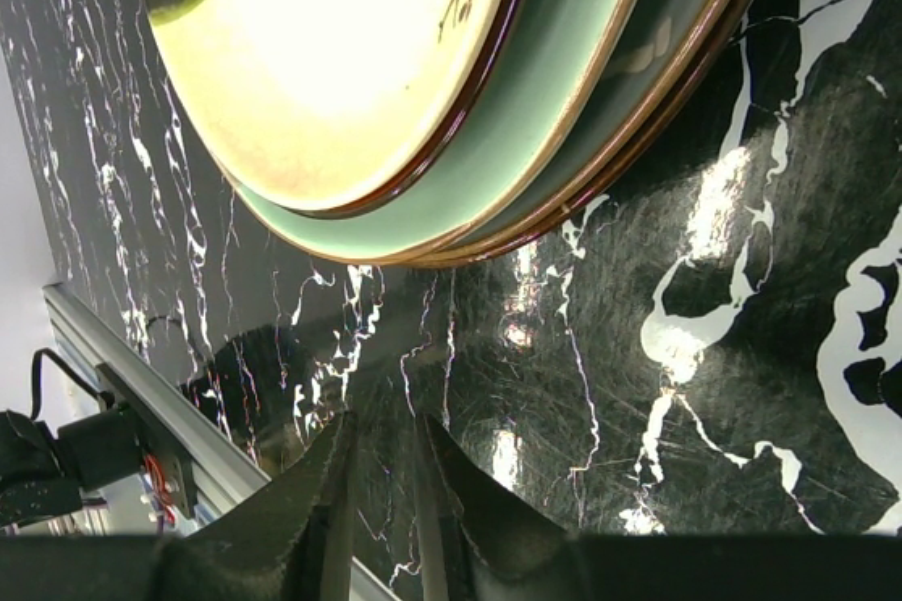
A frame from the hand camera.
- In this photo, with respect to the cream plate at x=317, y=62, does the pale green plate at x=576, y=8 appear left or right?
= right
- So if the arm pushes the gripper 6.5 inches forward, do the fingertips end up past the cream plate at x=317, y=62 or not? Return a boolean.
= True
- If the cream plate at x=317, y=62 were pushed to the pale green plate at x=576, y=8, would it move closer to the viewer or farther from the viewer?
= closer
